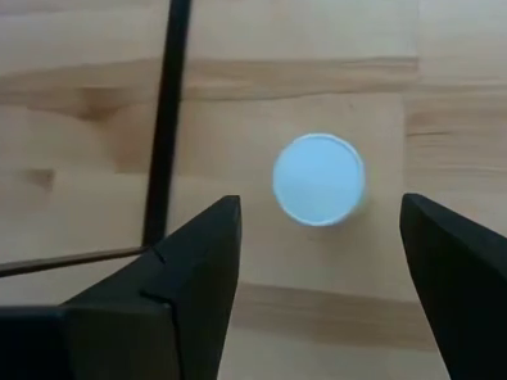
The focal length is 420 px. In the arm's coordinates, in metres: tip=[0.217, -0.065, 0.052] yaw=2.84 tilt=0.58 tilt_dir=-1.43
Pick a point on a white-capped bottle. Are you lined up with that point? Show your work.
White-capped bottle: pixel (320, 179)
Going straight down, the gripper lands at: (337, 218)
Offset right in the image: about -0.005 m
Offset up in the image: about 0.010 m
Image right, in the arm's axes = (cos(yaw), sin(yaw)) = (cos(2.84), sin(2.84)) = (-0.955, 0.297)
Image up, in the arm's axes = (-sin(yaw), cos(yaw)) = (-0.297, -0.955)
Move = offset right * image right + offset up * image up = -0.005 * (-0.955, 0.297) + 0.010 * (-0.297, -0.955) = (0.002, -0.011) m
Target = tip + move = (0.217, -0.065) + (0.002, -0.011) = (0.219, -0.076) m
Distance to move = sqrt(0.002^2 + (-0.011)^2) = 0.011 m
Lined up (within 0.02 m)? 0.011 < 0.02, so yes
